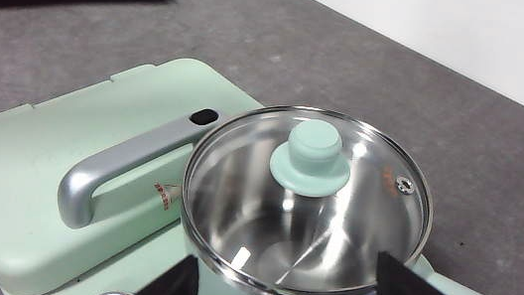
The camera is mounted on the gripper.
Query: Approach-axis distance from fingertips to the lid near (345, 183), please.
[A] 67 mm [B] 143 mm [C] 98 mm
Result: [B] 143 mm
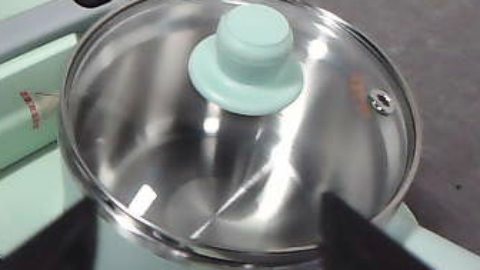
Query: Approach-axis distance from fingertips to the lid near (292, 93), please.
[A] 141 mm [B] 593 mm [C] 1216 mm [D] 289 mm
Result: [A] 141 mm
